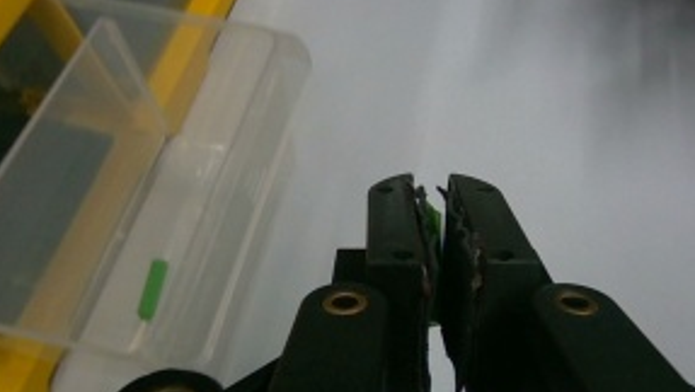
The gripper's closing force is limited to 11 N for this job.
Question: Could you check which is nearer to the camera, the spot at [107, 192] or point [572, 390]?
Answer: point [572, 390]

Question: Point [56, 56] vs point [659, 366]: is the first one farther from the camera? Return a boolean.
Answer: true

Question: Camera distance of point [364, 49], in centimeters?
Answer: roughly 31.8 centimeters

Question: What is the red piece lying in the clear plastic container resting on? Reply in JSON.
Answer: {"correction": "The piece in the container is green, not red.", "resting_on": "the bottom of the clear plastic container"}

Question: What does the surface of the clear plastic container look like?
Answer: It is smooth and see-through, with a slightly cloudy look.

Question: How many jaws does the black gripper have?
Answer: Two jaws

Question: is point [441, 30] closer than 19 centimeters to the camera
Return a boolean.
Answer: false

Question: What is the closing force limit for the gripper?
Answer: 11 N

